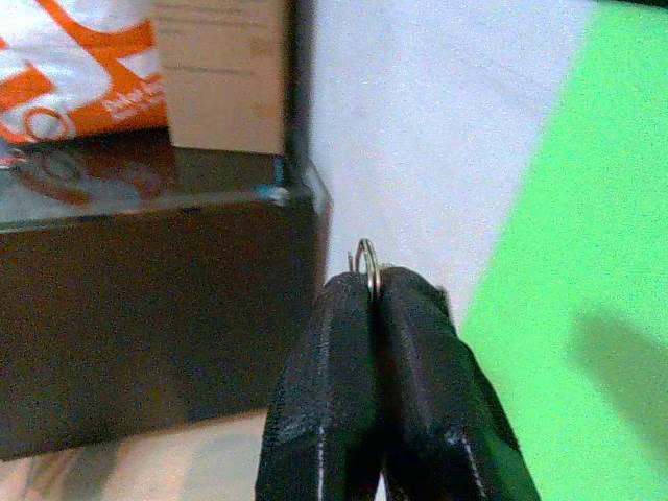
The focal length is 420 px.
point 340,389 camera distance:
5.9cm
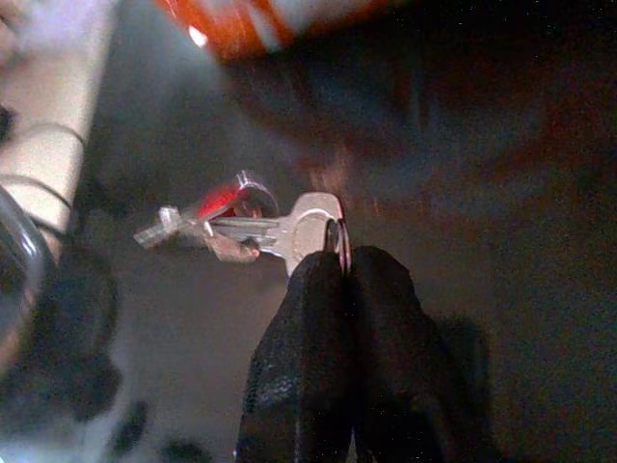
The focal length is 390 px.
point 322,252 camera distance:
9.3cm
